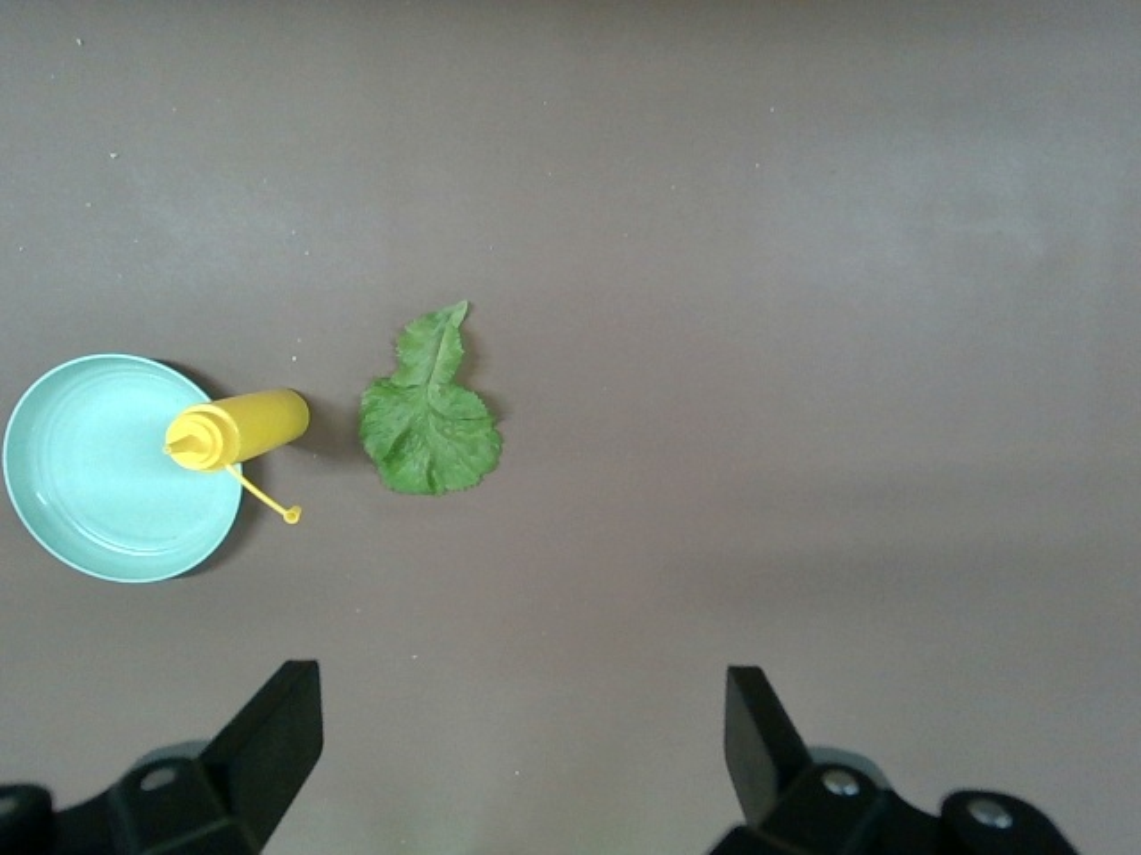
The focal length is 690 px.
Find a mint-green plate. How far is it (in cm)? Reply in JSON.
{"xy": [97, 490], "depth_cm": 60.2}
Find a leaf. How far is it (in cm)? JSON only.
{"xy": [430, 437], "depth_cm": 59.9}
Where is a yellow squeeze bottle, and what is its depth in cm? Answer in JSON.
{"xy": [216, 435], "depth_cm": 45.2}
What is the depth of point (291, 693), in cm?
13.4
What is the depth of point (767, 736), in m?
0.118
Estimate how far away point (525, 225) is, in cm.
58.3
